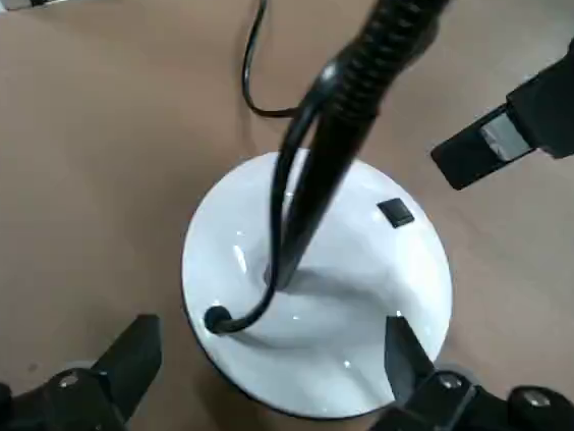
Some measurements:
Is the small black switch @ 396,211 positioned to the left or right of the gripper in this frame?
Right.
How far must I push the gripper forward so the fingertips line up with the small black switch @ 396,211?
7.1cm.
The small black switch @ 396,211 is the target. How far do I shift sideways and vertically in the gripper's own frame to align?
6.3cm right, 3.2cm up.
